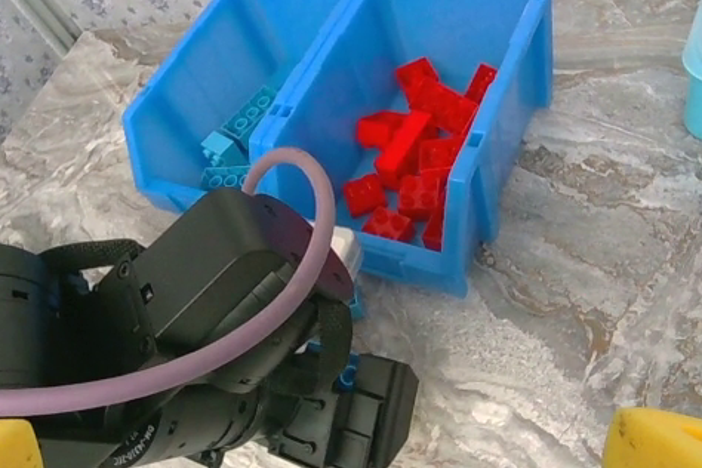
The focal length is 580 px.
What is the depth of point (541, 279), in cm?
40.6
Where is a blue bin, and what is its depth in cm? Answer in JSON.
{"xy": [464, 15], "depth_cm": 47.1}
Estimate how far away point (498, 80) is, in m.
0.370
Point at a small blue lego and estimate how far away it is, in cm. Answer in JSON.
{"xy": [222, 154], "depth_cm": 54.2}
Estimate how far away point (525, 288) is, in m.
0.405
